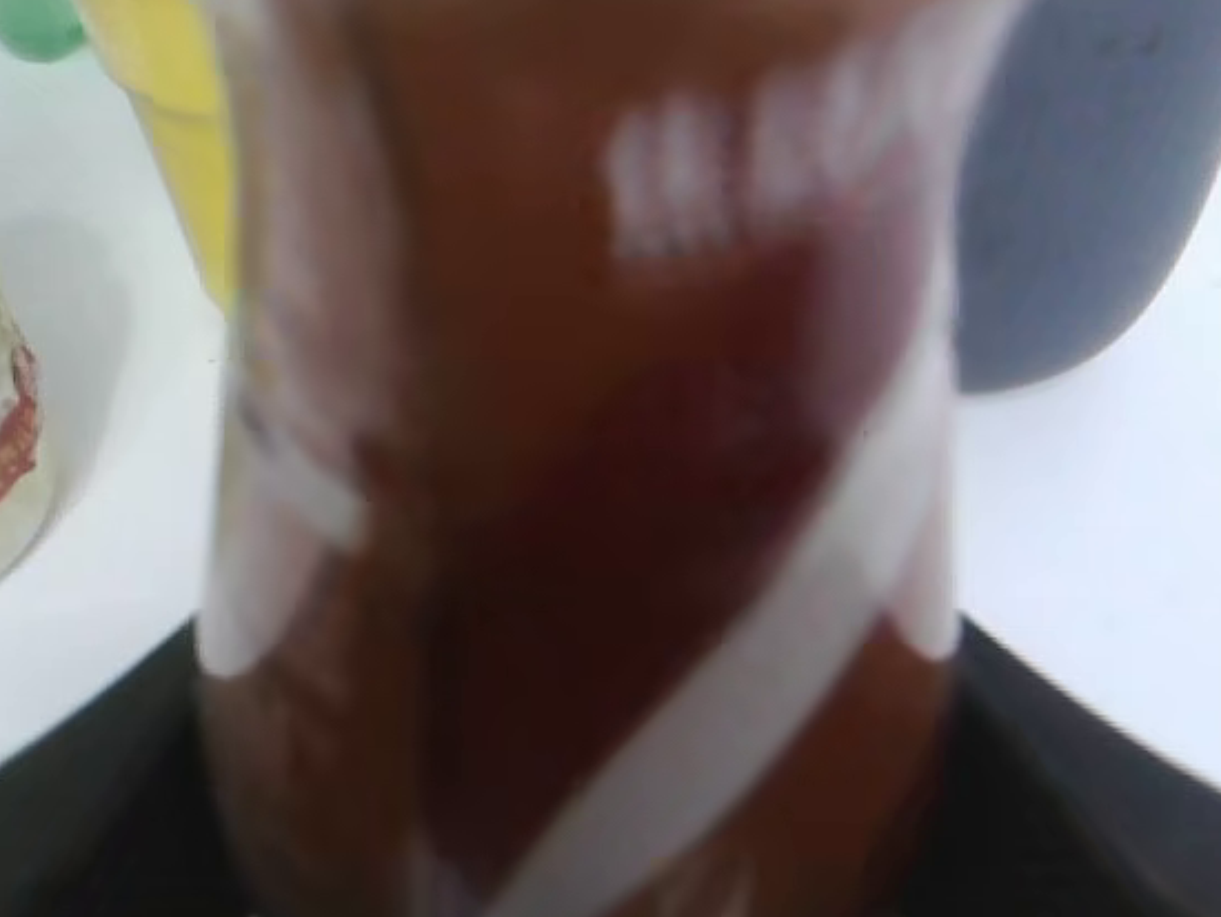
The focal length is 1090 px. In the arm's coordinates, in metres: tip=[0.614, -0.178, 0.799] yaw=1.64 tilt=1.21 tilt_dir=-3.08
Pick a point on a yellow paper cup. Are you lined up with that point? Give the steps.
Yellow paper cup: pixel (143, 21)
Where the gripper would land if lowered straight down: (563, 799)
Gap right in the picture ≈ -0.061 m
Gap up in the picture ≈ 0.084 m
Picture right, in the arm's axes = (cos(yaw), sin(yaw)) = (cos(1.64), sin(1.64)) = (-0.069, 0.998)
Picture up, in the arm's axes = (-sin(yaw), cos(yaw)) = (-0.998, -0.069)
Move = gap right × picture right + gap up × picture up = -0.061 × (-0.069, 0.998) + 0.084 × (-0.998, -0.069) = (-0.080, -0.067) m
New position = tip + move = (0.614, -0.178) + (-0.080, -0.067) = (0.534, -0.245) m
Distance to move = √((-0.080)² + (-0.067)²) = 0.104 m
Lined up (within 0.02 m)? 0.104 ≥ 0.02, so no
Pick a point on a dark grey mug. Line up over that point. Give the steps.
Dark grey mug: pixel (1115, 98)
Where the gripper would land if lowered straight down: (563, 799)
Gap right in the picture ≈ 0.075 m
Gap up in the picture ≈ 0.071 m
Picture right, in the arm's axes = (cos(yaw), sin(yaw)) = (cos(1.64), sin(1.64)) = (-0.069, 0.998)
Picture up, in the arm's axes = (-sin(yaw), cos(yaw)) = (-0.998, -0.069)
Move = gap right × picture right + gap up × picture up = 0.075 × (-0.069, 0.998) + 0.071 × (-0.998, -0.069) = (-0.076, 0.070) m
New position = tip + move = (0.614, -0.178) + (-0.076, 0.070) = (0.538, -0.108) m
Distance to move = √((-0.076)² + 0.070²) = 0.103 m
Lined up to begin with (within 0.02 m)? 0.103 ≥ 0.02, so no
